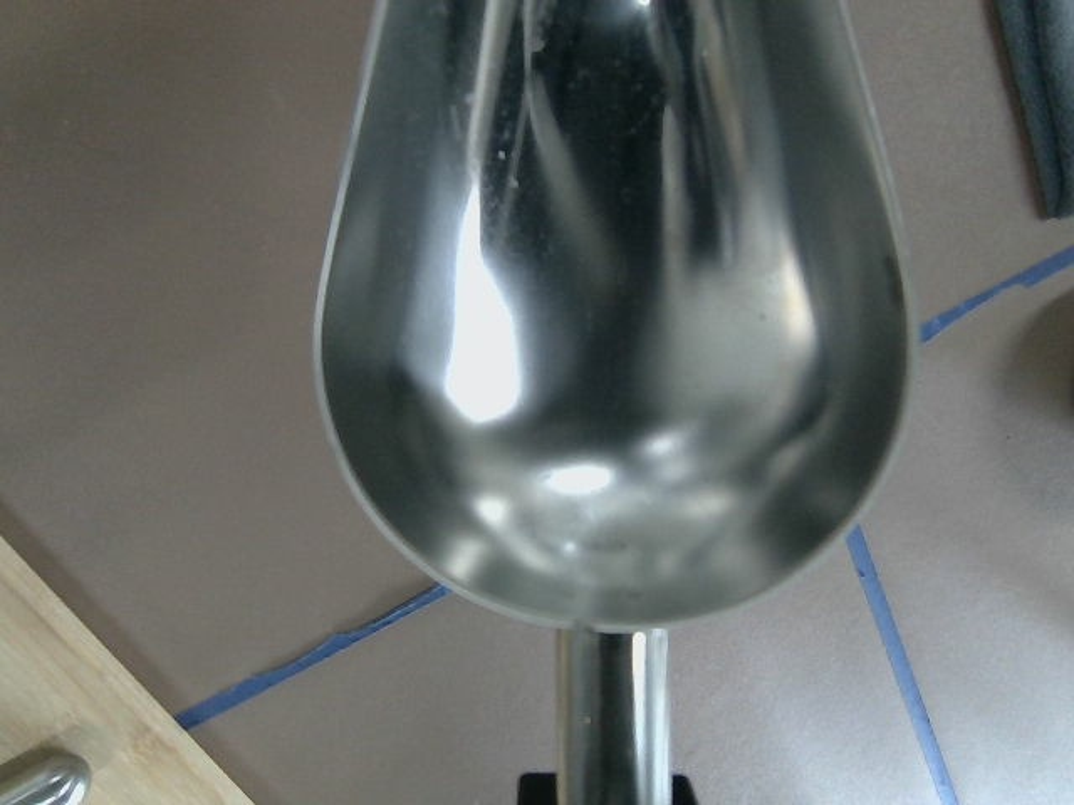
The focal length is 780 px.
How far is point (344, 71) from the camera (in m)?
0.308
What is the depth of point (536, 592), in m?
0.112
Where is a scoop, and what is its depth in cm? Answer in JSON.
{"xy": [613, 322], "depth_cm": 12.7}
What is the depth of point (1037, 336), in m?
0.410
